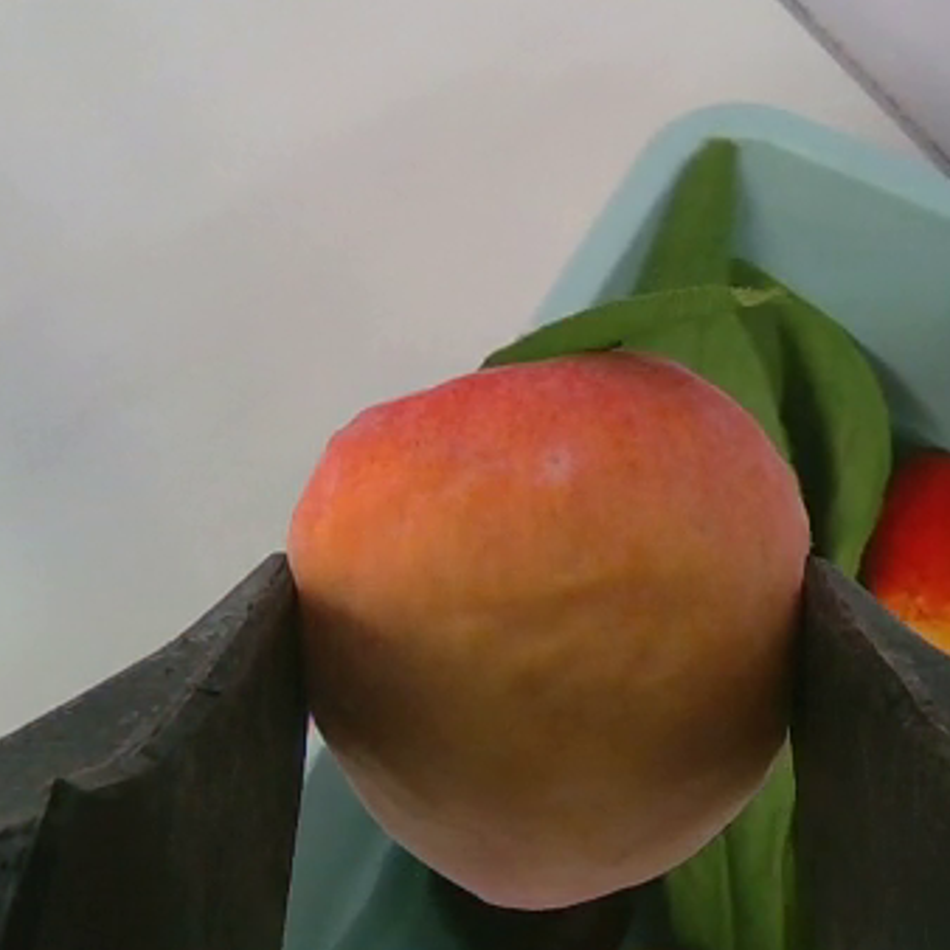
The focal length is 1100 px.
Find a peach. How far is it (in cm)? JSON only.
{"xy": [546, 552], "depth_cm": 11.7}
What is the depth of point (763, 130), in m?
0.298
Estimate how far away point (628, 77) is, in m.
0.482
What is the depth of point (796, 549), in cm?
13.3
